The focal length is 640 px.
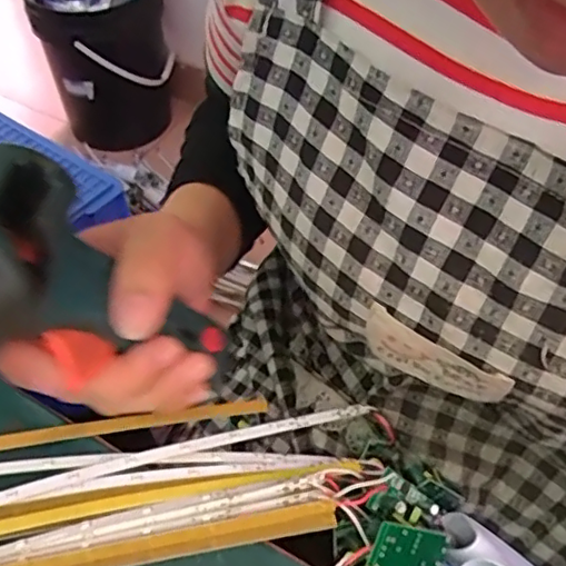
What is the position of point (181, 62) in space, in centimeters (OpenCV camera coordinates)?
(-28.7, -62.4, 181.7)

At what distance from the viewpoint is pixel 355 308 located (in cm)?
27.1

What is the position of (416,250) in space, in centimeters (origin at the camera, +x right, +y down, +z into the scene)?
(4.9, -1.2, 24.1)

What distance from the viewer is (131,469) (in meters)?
0.279

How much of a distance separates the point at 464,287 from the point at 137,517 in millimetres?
158

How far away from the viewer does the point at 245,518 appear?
0.265 meters

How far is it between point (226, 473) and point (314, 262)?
103 millimetres

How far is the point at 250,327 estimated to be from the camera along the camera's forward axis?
0.461 m

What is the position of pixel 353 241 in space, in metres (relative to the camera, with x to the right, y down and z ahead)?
(0.028, -0.016, 0.257)

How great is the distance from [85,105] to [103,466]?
1497 mm

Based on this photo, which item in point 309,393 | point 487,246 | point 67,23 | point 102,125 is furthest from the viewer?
point 102,125

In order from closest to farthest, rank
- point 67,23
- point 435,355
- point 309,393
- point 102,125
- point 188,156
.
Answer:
point 435,355 → point 309,393 → point 188,156 → point 67,23 → point 102,125

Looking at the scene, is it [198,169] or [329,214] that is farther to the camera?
[198,169]

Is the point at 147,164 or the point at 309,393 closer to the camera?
the point at 309,393

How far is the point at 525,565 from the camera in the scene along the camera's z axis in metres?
0.352

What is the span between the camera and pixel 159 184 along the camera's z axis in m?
1.548

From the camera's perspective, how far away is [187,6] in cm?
174.2

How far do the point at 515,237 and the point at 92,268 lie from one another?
0.154m

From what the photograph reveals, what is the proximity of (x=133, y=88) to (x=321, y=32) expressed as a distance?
61.84 inches

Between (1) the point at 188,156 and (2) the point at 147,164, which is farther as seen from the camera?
(2) the point at 147,164

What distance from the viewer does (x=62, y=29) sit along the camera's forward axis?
1456 millimetres

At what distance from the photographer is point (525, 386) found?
23.8 centimetres

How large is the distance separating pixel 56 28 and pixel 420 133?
1.442m
